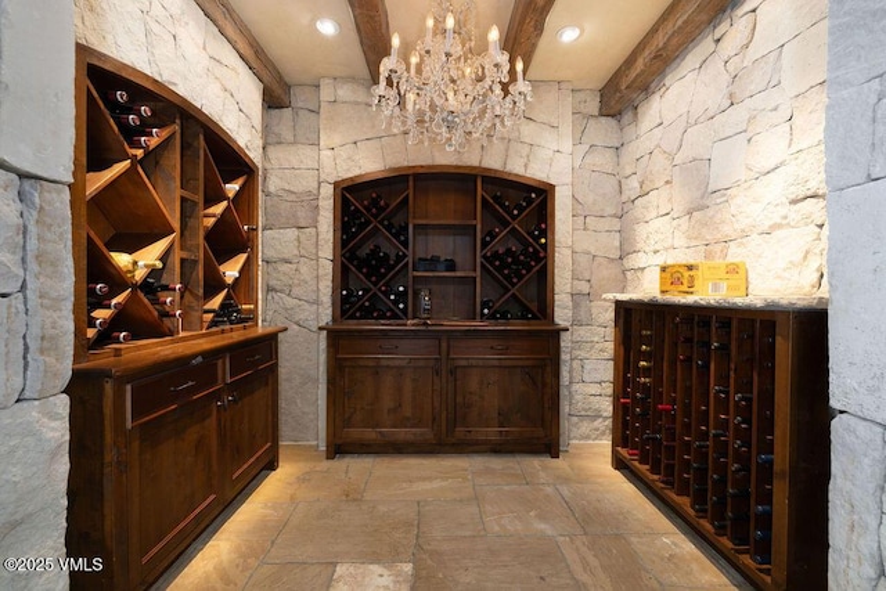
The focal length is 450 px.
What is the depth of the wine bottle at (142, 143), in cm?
194.6
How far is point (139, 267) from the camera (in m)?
1.871
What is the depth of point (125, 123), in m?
1.859
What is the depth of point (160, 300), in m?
2.100
